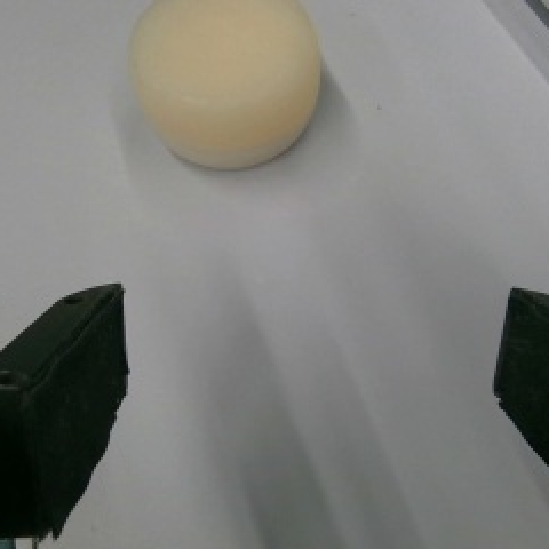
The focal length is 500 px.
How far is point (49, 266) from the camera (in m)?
0.172
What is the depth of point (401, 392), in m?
0.148
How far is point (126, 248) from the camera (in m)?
0.173
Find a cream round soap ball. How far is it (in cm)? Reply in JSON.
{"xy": [225, 51], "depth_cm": 15.5}
